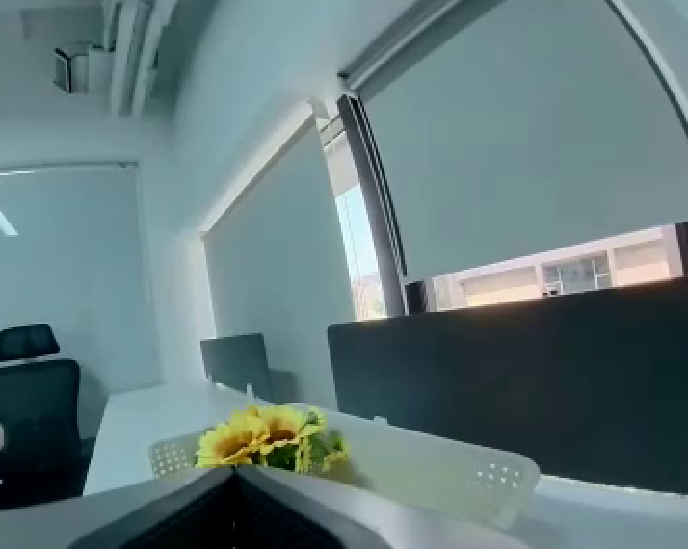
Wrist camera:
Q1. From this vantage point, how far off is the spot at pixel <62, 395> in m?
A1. 0.85 metres

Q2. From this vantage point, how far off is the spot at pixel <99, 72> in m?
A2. 1.41 metres

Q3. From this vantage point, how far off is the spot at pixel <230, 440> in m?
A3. 0.28 metres

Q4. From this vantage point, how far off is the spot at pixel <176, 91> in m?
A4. 1.81 metres

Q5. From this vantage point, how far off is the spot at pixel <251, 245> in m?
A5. 1.32 metres

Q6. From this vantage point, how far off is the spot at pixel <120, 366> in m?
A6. 1.31 metres

